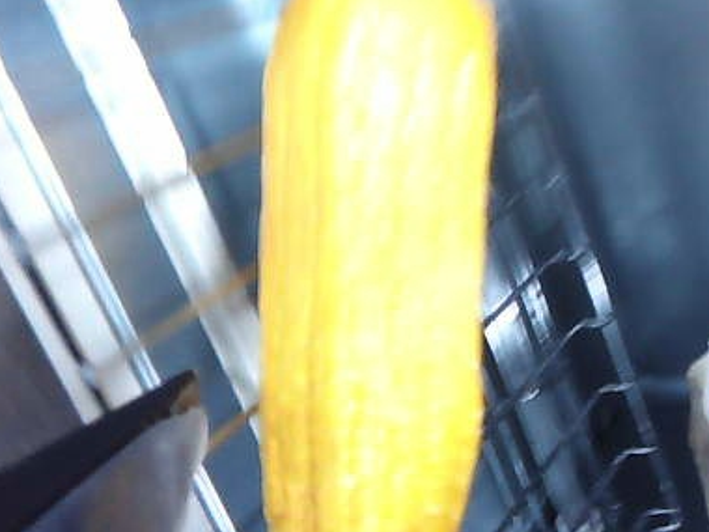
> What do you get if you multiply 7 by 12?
84
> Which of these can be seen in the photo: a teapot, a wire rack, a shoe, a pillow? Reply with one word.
Rack
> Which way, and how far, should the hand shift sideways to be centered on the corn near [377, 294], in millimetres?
14 left
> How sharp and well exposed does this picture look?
Blurry and overexposed in places
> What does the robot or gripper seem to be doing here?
It seems to be handling a long yellow object that looks like corn near some wire racks.
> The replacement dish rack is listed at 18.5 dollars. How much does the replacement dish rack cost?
The replacement dish rack costs 18.5 dollars.
